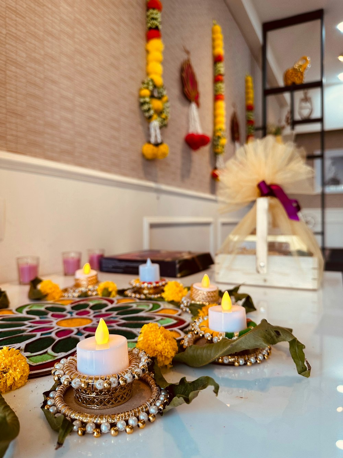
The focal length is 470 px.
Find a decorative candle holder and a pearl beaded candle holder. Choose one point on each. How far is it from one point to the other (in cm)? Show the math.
Decorative candle holder: pixel (110, 389), depth ≈ 40.8 cm
Pearl beaded candle holder: pixel (102, 383), depth ≈ 40.1 cm
Offset across the image ≈ 0.9 cm
Depth offset = 40.8 − 40.1 = 0.7 cm
Distance = √(offset across the image² + depth offset²) = √(0.9² + 0.7²) = 1.1 cm
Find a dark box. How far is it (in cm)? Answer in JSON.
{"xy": [160, 258], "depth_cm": 88.3}
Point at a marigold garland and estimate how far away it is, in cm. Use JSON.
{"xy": [219, 99], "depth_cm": 182.4}
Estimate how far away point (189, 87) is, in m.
1.532
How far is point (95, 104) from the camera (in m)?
1.041
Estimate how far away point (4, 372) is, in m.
0.444
